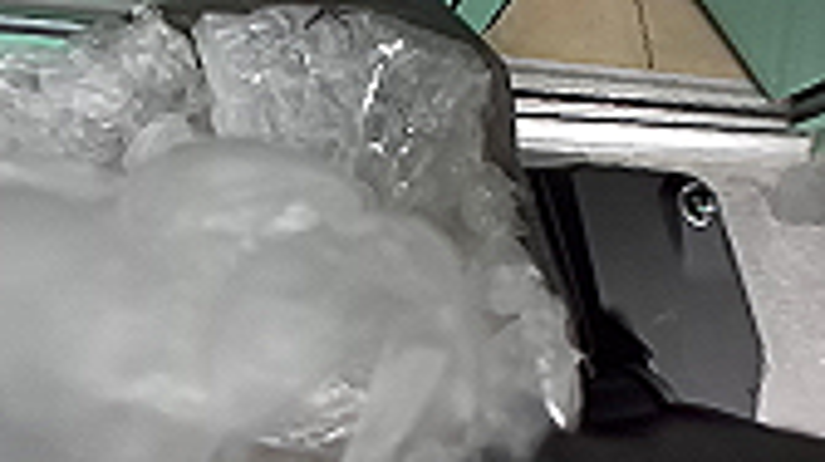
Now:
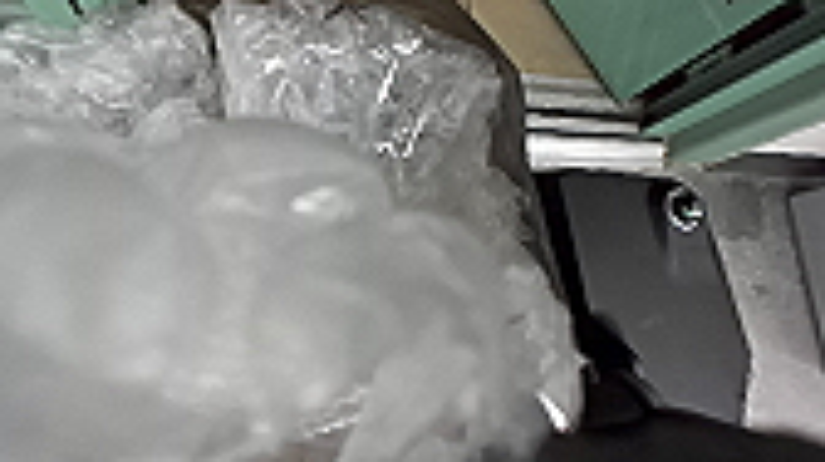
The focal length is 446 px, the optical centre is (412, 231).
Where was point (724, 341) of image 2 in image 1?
[738, 336]
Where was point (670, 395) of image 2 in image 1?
[684, 390]
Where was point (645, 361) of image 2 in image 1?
[659, 356]
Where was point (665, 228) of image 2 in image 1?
[679, 224]
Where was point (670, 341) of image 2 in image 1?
[684, 337]
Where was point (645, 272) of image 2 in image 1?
[659, 268]
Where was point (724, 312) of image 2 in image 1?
[738, 306]
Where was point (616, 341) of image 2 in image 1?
[630, 337]
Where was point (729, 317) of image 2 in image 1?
[743, 311]
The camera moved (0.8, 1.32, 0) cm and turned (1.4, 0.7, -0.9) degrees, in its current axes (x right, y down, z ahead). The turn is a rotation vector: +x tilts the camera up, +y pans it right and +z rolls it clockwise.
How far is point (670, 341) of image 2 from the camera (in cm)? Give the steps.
Match in image 1: (684, 337)
Lens distortion: small
Corrected for the turn = (684, 337) rotated by (-1.4, -0.7, 0.9) degrees = (676, 352)
Parallax in y = 352 - 341 = 11 px
Pixels from centre = 352 - 231 = 121 px
Depth = (focal length * move down - pixels from centre * move ahead) / parallax = (446 * 1.32 - 121 * 0) / 11 = (588.72 - 0) / 11 = 588.72 / 11 = 53.5 cm
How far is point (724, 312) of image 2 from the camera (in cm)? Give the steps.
Match in image 1: (738, 306)
Lens distortion: small
Corrected for the turn = (738, 306) rotated by (-1.4, -0.7, 0.9) degrees = (730, 322)
Parallax in y = 322 - 312 = 10 px
Pixels from centre = 322 - 231 = 91 px
Depth = (focal length * move down - pixels from centre * move ahead) / parallax = (446 * 1.32 - 91 * 0) / 10 = (588.72 - 0) / 10 = 588.72 / 10 = 58.9 cm
